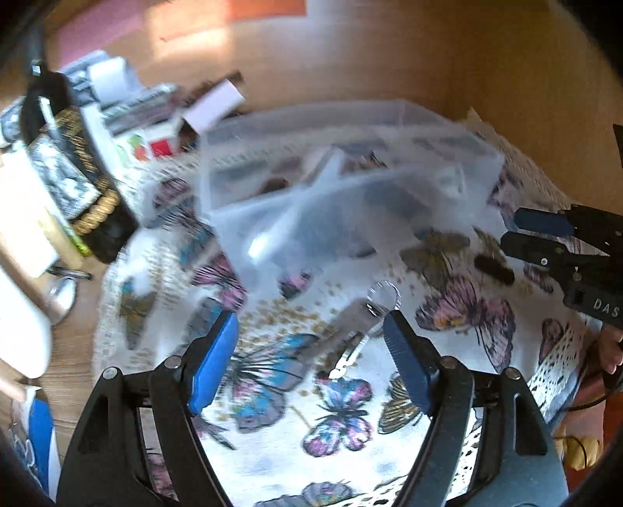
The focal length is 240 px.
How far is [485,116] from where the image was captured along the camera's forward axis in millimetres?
306

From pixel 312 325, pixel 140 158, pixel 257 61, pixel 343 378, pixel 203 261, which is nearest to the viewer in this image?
pixel 343 378

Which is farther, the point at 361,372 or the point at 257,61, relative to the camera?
the point at 257,61

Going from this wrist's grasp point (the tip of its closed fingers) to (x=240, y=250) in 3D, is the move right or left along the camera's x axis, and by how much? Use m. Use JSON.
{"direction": "left", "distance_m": 0.040}

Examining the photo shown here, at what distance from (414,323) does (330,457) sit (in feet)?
0.325

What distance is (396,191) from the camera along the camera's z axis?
145 mm

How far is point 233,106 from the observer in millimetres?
242

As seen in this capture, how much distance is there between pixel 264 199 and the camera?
0.367 feet

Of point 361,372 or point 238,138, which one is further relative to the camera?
point 238,138

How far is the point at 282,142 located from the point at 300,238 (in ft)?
0.648

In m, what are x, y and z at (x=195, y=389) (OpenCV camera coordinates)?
(-0.037, 0.043, 0.060)

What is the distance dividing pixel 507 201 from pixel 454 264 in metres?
0.169

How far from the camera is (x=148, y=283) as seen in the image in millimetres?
165

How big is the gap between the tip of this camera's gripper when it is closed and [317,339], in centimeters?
2.1

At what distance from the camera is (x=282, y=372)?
12.7 cm

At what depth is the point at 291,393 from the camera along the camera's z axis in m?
0.118

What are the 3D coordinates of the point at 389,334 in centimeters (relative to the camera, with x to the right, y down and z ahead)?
(3.6, 3.7, 10.1)

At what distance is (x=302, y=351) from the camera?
0.442 feet

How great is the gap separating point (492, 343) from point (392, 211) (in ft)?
0.408

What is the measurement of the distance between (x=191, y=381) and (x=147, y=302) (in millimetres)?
130

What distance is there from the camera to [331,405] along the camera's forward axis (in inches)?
4.47

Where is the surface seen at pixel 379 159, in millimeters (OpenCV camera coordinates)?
(86, -118, 279)

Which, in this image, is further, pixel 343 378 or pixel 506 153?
pixel 506 153

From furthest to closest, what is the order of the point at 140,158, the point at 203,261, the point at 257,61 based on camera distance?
the point at 257,61 > the point at 140,158 > the point at 203,261

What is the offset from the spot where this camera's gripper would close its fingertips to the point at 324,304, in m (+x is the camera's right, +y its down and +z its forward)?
(0.008, 0.000, 0.023)

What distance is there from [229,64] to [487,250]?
39.0cm

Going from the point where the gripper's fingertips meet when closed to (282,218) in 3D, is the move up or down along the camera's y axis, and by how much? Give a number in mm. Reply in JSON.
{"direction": "up", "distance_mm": 53}
